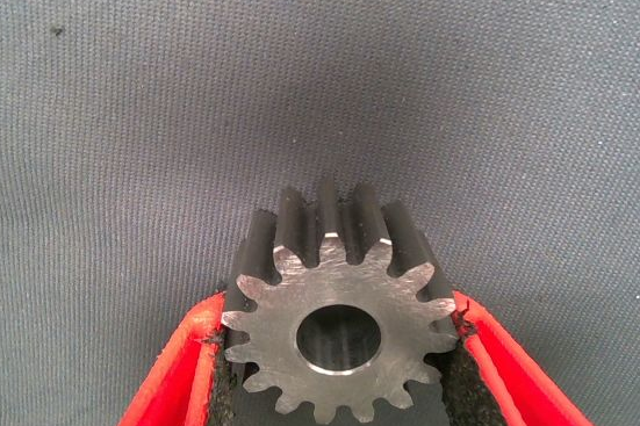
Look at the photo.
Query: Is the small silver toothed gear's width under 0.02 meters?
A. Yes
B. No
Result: B
